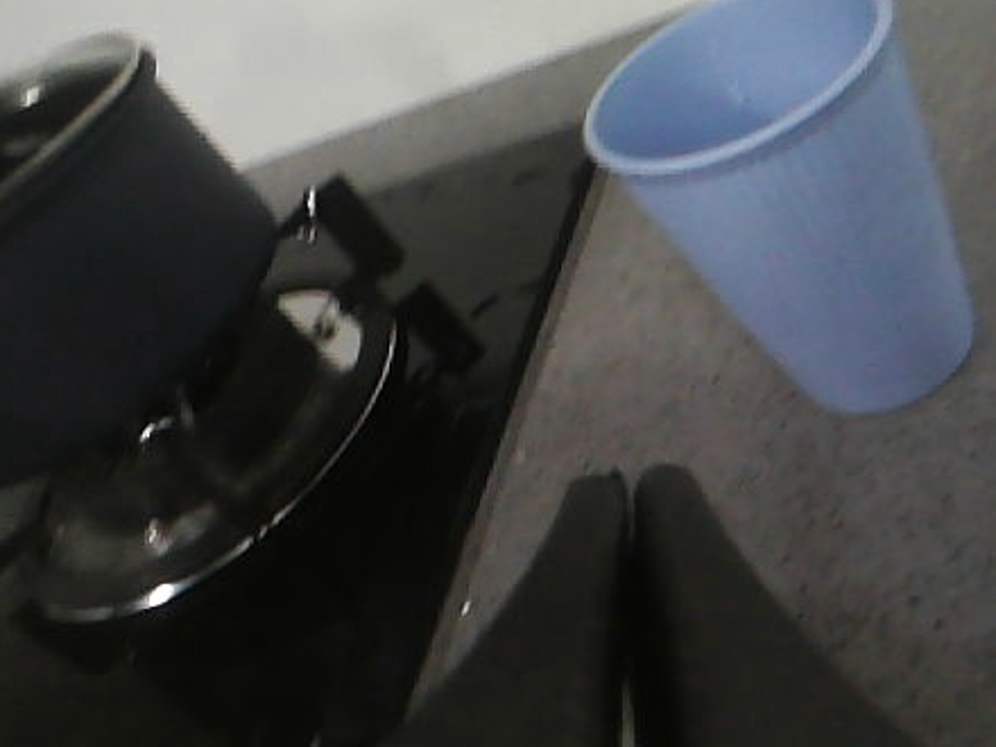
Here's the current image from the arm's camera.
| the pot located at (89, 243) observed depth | 35.2 cm |
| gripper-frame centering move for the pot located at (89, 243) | left: 17.0 cm, down: 5.0 cm |
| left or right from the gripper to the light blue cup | right |
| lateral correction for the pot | left |
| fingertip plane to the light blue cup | 14.2 cm |
